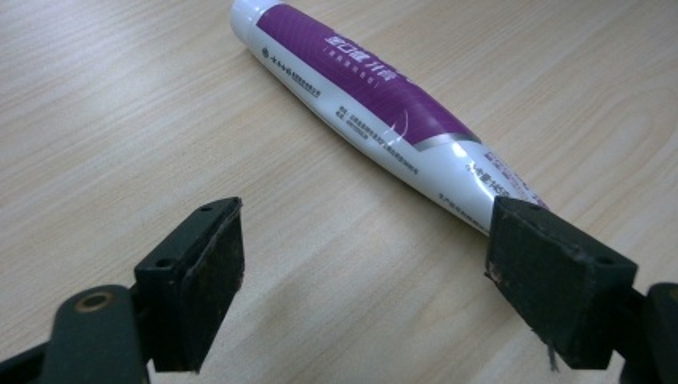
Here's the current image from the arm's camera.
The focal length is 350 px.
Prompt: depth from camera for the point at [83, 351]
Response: 5.1 centimetres.

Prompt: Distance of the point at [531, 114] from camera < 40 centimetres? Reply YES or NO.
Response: YES.

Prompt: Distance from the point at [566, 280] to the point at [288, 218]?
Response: 9.8 centimetres.

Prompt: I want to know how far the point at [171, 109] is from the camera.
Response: 16.9 centimetres.

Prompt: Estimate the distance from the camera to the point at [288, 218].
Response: 14.0 centimetres.

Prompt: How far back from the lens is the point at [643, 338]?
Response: 5.8 centimetres.

